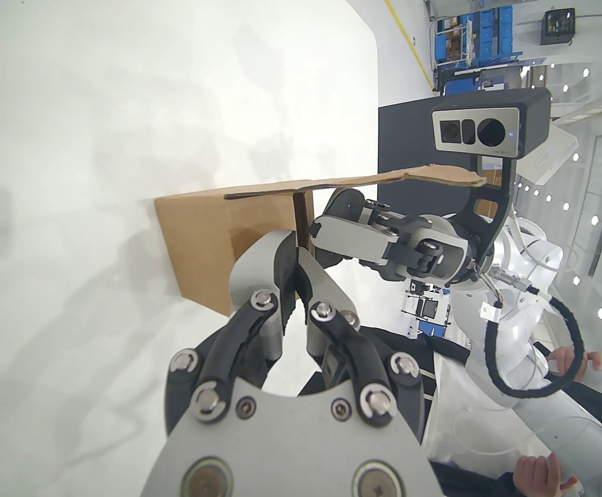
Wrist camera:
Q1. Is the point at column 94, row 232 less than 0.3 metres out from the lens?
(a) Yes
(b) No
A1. (a)

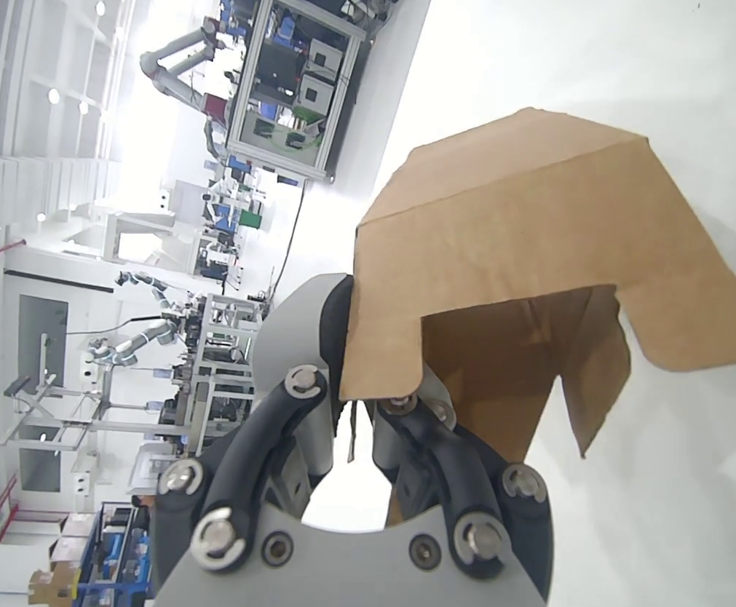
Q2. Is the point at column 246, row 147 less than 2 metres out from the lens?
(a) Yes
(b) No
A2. (b)

